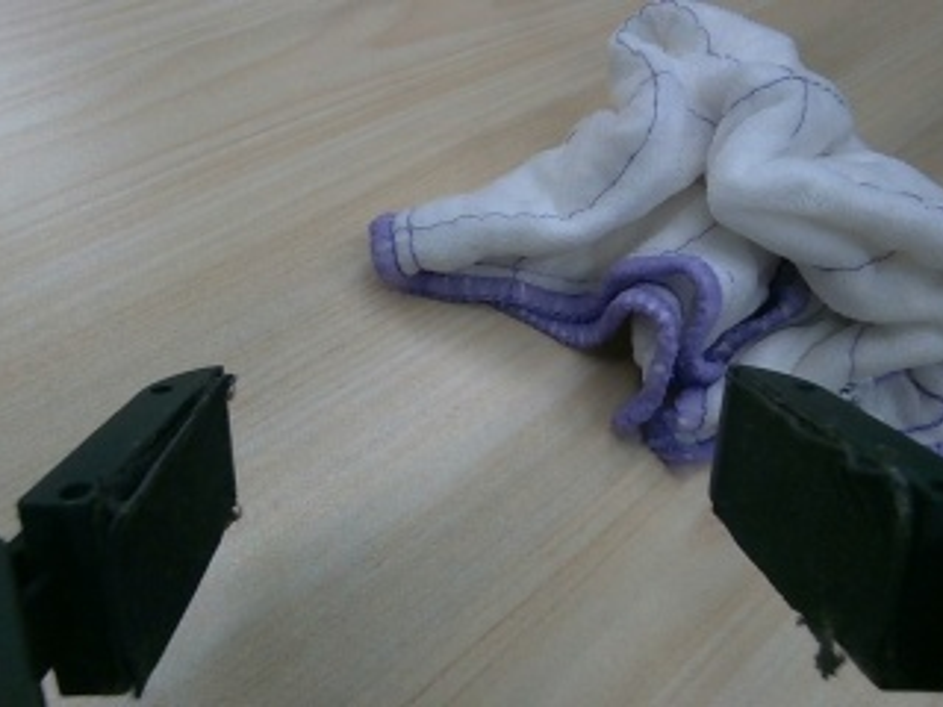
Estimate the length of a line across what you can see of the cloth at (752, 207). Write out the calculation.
Real size ≈ 8.6 cm
Edge pixels: (613, 422), (831, 86)
Size in the image = √((831 - 613)² + (422 - 86)²) = 401 px
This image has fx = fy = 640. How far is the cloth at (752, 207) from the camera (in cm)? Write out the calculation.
Distance from the camera = focal length · real size / size in the image = 640 · 8.6 / 401 = 13.7 cm
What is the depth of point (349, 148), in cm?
18.4
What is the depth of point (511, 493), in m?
0.133
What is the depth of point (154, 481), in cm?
6.8
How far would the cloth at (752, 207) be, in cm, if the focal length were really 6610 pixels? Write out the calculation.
Distance from the camera = focal length · real size / size in the image = 6610 · 8.6 / 401 = 141.8 cm
